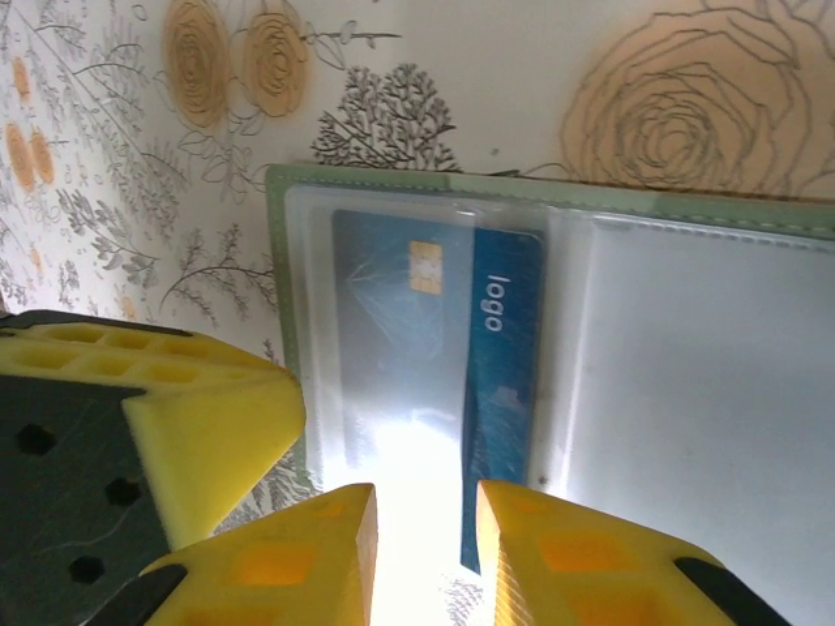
[request] Which way along the image's horizontal axis does the card holder at [683, 364] need to go to meet the blue credit card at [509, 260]? Reply with left or right.
[reply] left
[request] Will the fingertips go beyond the blue credit card if the gripper is pushed forward 40 millimetres?
[reply] yes
[request] On the screen, which way vertically is the blue credit card from the card holder at [683, 364]? Up or down?
[reply] up
